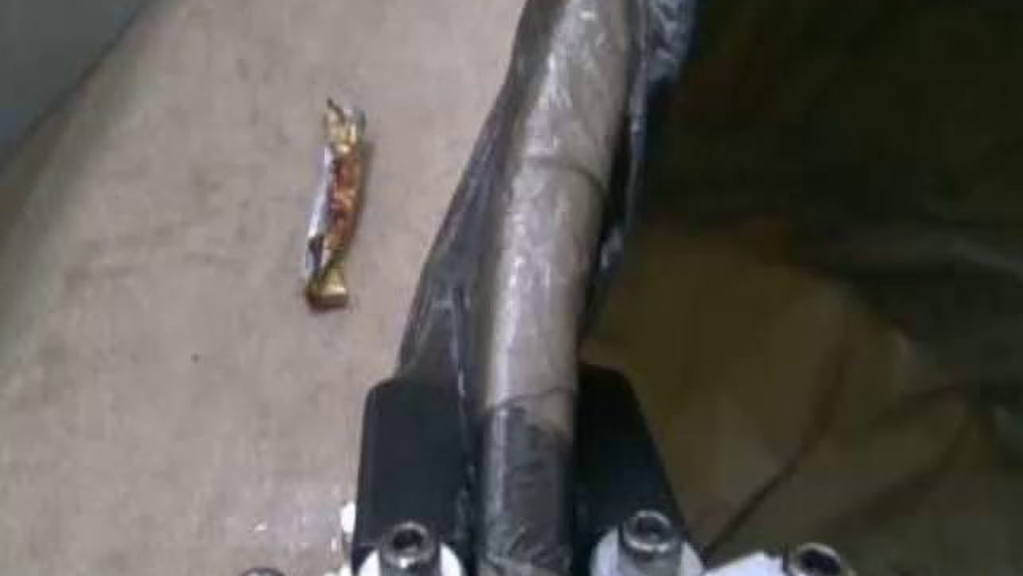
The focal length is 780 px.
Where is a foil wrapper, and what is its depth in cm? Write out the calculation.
Pixel: (333, 220)
Edge pixels: (322, 310), (347, 109)
Apparent size = √((347 - 322)² + (310 - 109)²) = 203 px
Physical size ≈ 17.7 cm
Distance = focal length · physical size / apparent size = 780 · 17.7 / 203 = 68.0 cm
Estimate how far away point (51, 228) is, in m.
0.76
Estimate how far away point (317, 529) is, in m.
0.55
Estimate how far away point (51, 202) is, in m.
0.78
